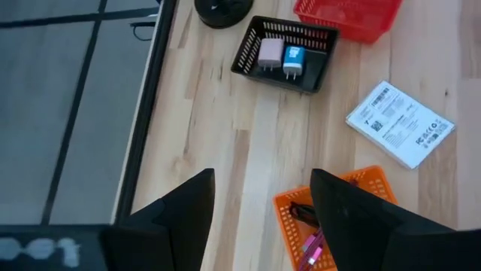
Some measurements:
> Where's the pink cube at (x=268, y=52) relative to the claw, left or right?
right
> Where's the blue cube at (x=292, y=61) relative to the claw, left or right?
right
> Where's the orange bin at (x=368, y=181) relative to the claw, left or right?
right
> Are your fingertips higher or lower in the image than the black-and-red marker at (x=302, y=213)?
Higher.
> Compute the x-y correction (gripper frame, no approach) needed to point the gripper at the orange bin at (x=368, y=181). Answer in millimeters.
right 174, then down 125
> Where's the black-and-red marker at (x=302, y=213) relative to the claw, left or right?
right
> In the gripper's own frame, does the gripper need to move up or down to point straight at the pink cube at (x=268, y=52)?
up
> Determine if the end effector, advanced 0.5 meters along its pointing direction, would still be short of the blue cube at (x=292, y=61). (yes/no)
No.
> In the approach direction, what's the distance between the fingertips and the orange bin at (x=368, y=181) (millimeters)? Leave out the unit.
216
